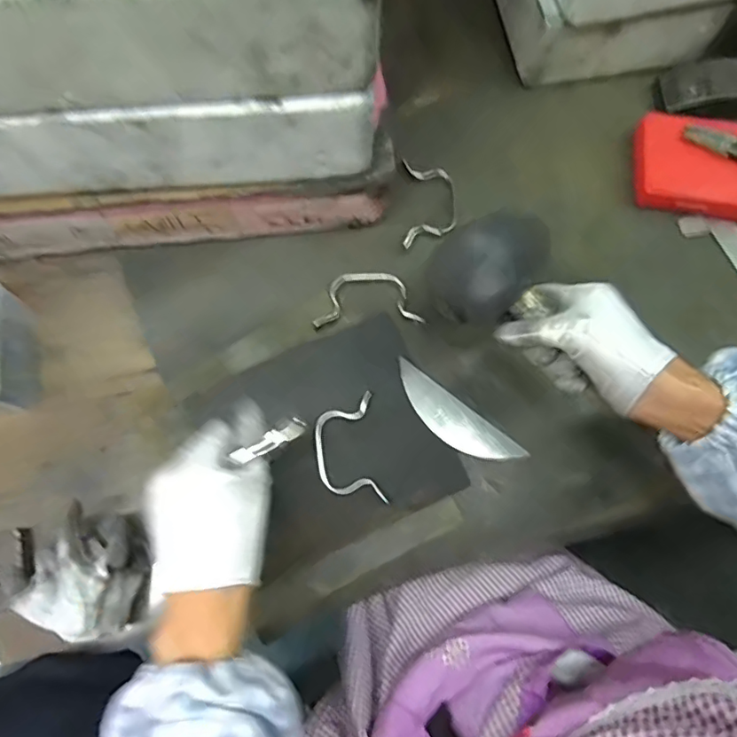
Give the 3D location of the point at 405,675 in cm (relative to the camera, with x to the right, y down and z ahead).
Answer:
(3.0, 25.0, 44.5)

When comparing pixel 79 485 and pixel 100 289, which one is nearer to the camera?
pixel 79 485

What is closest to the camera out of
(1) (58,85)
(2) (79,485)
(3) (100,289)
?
(1) (58,85)

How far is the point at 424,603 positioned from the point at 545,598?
11.7 cm

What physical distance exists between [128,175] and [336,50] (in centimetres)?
19.8

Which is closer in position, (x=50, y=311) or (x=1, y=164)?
(x=1, y=164)

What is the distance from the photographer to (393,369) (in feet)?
1.650

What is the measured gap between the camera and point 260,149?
416 millimetres

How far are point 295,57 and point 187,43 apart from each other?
0.215 ft

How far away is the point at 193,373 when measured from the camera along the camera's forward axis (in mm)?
507

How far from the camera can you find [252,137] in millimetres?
404

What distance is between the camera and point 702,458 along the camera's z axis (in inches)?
14.82

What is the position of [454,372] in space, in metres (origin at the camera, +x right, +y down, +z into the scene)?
(0.081, 0.004, 0.516)

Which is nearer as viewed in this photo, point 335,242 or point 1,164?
point 1,164

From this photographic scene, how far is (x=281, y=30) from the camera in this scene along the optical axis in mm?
328

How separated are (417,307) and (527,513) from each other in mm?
214

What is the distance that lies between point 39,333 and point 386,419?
1.110 feet

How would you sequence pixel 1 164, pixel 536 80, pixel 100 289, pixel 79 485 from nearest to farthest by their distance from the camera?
pixel 1 164 < pixel 79 485 < pixel 100 289 < pixel 536 80

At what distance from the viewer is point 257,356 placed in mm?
514

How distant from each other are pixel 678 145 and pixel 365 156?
34.3 cm

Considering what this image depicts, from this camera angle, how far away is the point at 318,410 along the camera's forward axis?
0.487m

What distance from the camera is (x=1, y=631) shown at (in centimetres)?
44.3

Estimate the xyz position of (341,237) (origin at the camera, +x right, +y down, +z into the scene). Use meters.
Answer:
(-0.028, -0.136, 0.564)
